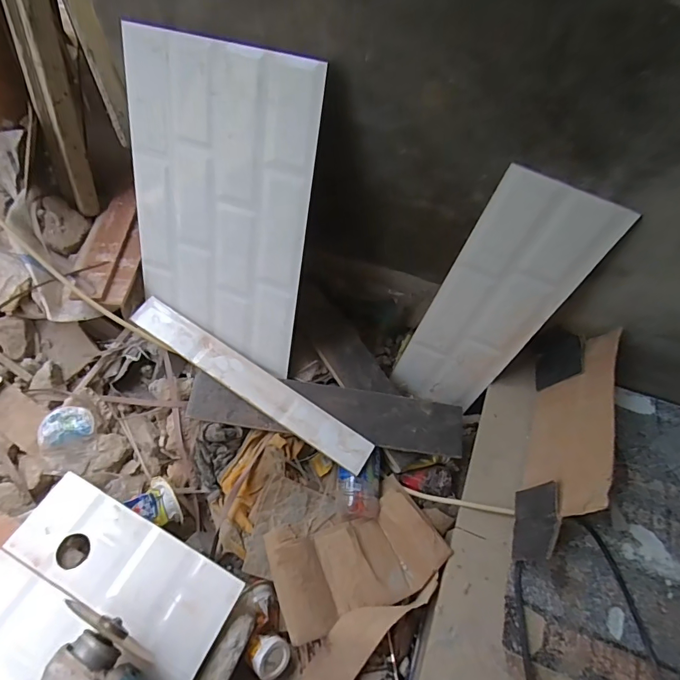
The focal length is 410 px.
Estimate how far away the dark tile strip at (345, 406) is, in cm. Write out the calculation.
Edge pixels: (191, 390), (462, 433)
True size ≈ 39.9 cm
Size in the image = √((462 - 191)² + (433 - 390)²) = 274 px
Distance from the camera = focal length · true size / size in the image = 410 · 39.9 / 274 = 59.7 cm
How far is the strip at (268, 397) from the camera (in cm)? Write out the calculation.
Edge pixels: (141, 306), (366, 461)
True size ≈ 38.9 cm
Size in the image = √((366 - 141)² + (461 - 306)²) = 273 px
Distance from the camera = focal length · true size / size in the image = 410 · 38.9 / 273 = 58.4 cm
